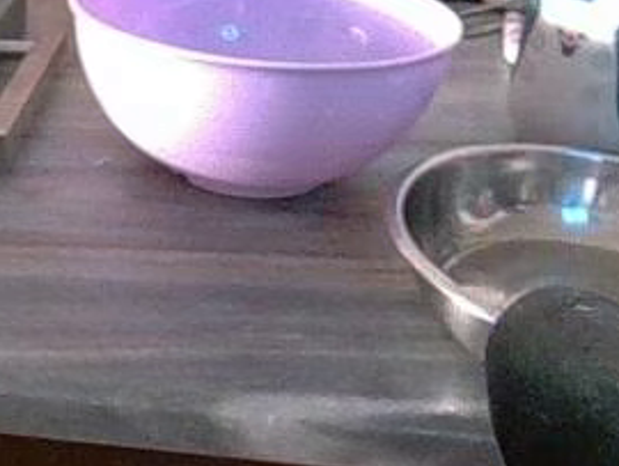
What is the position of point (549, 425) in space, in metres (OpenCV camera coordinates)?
(0.022, 0.018, 0.088)

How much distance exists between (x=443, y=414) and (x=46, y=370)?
106 millimetres

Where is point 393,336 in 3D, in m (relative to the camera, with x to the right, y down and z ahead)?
(0.024, 0.030, 0.276)

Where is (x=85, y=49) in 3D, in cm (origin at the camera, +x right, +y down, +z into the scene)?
(-7.7, -6.3, 31.2)

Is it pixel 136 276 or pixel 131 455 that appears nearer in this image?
pixel 131 455

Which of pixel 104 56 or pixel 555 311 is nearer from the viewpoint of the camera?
pixel 555 311

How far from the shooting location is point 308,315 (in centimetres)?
27.9

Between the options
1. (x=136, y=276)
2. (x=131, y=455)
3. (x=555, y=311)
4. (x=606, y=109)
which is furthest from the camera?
(x=606, y=109)

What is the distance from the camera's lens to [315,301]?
0.938 feet

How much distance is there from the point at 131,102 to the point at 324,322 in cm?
9.8

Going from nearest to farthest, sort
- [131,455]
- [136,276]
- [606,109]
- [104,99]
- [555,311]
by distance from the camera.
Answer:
[555,311] < [131,455] < [136,276] < [104,99] < [606,109]

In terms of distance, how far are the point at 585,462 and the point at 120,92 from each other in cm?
25.0

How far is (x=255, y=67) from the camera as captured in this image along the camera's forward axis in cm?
28.3

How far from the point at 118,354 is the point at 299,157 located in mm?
98

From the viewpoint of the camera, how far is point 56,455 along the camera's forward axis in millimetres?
241

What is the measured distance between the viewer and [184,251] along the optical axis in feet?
0.996

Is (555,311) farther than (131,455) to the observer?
No

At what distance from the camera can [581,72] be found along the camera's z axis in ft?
1.224

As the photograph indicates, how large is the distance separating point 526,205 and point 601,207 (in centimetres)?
2.6

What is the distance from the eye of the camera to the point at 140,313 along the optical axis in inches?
10.57

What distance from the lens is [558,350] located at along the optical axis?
0.297ft

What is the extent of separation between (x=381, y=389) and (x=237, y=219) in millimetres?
99

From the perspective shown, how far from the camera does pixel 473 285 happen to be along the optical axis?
301mm
